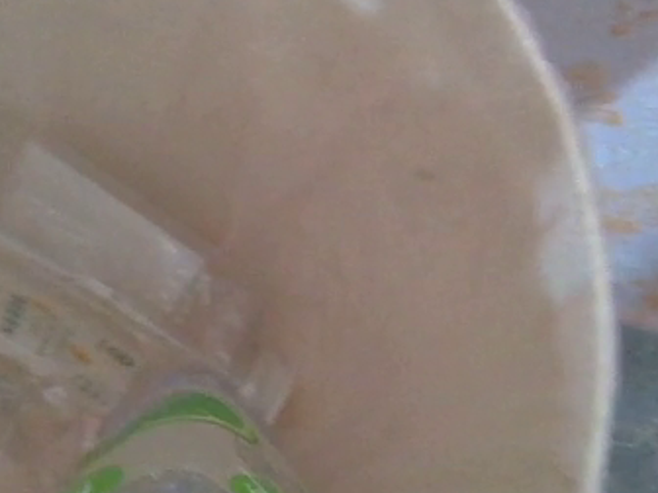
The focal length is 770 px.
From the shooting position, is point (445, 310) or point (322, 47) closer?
point (445, 310)

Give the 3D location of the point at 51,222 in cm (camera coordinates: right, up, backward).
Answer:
(-10.4, 0.9, -29.0)

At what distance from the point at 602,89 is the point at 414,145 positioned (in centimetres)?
16.9

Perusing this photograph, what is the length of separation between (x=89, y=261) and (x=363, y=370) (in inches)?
4.51

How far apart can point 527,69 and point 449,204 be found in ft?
0.156

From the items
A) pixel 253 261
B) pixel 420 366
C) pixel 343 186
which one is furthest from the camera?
pixel 253 261

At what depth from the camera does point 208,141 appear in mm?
274

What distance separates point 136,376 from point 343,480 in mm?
101

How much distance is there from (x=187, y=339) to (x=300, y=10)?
14.1 cm

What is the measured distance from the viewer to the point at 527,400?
14.2cm

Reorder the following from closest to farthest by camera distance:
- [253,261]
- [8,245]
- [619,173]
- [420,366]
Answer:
[420,366] → [8,245] → [253,261] → [619,173]

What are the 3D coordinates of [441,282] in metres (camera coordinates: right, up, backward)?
(0.029, -0.009, -0.199)

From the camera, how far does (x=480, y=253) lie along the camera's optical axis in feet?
0.584

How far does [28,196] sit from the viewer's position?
0.289 metres

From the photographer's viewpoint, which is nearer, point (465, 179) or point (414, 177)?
point (465, 179)

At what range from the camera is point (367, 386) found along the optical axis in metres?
0.243

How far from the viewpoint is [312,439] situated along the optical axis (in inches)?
11.18

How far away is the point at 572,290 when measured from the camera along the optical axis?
0.456 ft

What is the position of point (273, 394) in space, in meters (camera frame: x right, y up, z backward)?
(-0.023, -0.060, -0.315)

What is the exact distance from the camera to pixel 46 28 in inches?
9.97

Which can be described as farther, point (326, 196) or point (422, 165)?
point (326, 196)

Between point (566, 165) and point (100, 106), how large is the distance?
18.7cm

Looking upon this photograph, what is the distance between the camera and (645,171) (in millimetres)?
378
